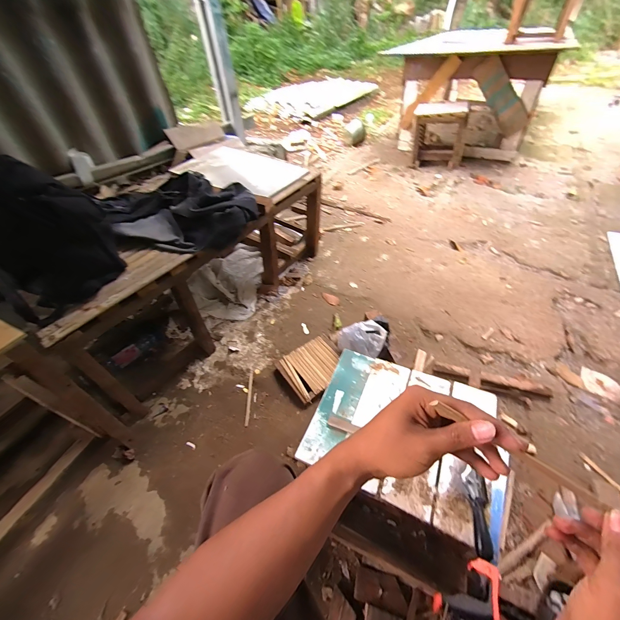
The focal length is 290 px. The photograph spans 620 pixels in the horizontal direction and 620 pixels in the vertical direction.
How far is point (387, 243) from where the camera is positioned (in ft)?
5.797

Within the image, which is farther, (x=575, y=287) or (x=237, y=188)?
(x=575, y=287)

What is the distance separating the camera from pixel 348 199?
231.9 cm

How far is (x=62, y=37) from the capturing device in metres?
1.526

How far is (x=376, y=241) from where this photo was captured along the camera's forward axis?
1.787m

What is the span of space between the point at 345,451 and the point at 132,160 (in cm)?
195.1

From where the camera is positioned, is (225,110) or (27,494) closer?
(27,494)

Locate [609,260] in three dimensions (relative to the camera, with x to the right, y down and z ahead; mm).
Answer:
(1578, -262, 1552)

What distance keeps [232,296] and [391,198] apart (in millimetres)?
1566

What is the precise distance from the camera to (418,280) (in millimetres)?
1478

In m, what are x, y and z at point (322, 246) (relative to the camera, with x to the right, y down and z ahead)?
(0.074, -0.381, 1.782)

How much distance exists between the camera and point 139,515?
81.1 centimetres

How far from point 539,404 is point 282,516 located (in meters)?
1.077

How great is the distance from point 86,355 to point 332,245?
1.361m

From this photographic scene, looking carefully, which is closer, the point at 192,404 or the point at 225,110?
the point at 192,404

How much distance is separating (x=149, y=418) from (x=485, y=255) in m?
1.815

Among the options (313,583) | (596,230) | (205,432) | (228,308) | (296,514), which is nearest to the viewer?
(296,514)

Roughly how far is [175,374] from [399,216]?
1718mm

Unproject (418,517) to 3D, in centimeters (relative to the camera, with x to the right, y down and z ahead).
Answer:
(17.9, 34.3, 48.7)

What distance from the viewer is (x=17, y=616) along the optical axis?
0.681 meters

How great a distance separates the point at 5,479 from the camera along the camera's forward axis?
34.57 inches

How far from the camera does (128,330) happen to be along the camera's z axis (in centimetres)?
128.7

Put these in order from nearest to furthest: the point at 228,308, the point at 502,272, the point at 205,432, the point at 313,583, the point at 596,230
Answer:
1. the point at 313,583
2. the point at 205,432
3. the point at 228,308
4. the point at 502,272
5. the point at 596,230
